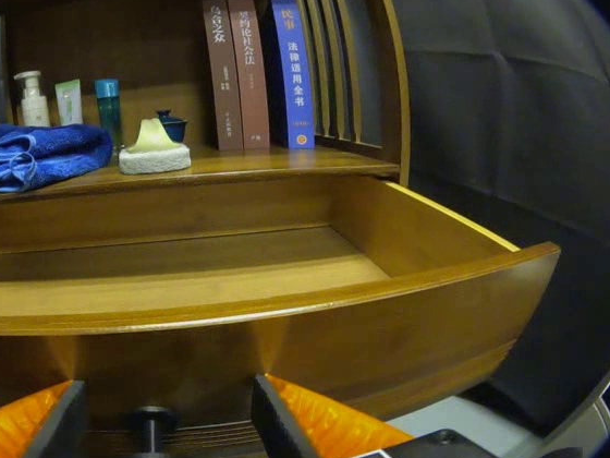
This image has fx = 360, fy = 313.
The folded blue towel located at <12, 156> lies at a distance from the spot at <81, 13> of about forty-four centimetres.
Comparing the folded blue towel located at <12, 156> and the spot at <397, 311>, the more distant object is the folded blue towel located at <12, 156>.
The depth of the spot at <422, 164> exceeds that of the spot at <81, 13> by forty-seven centimetres.
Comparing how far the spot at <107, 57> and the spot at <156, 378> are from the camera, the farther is the spot at <107, 57>.
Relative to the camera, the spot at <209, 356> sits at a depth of thirteen centimetres.
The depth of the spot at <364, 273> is thirty-nine centimetres.
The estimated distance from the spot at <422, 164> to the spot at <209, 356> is ninety-one centimetres.
